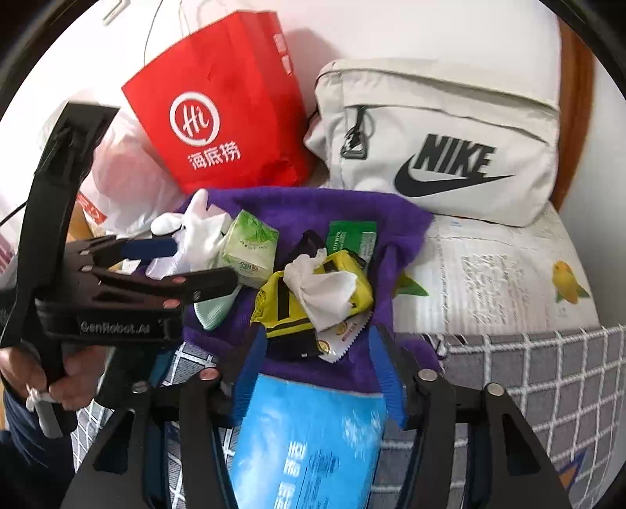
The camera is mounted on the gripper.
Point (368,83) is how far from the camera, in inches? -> 8.1 inches
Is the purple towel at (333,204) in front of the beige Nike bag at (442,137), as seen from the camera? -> No
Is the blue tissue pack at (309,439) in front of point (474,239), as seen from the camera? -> Yes
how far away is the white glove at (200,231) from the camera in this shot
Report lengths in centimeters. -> 24.1 centimeters
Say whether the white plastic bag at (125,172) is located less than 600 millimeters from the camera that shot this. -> Yes
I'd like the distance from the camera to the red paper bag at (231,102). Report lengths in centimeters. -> 22.9 centimeters
